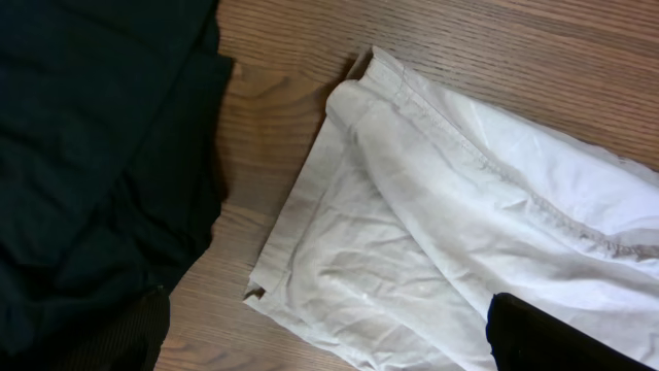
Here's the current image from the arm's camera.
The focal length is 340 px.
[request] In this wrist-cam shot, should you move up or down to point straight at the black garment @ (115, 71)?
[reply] up
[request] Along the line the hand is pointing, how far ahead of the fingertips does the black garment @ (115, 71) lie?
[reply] about 19.4 centimetres
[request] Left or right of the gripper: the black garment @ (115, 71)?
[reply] left
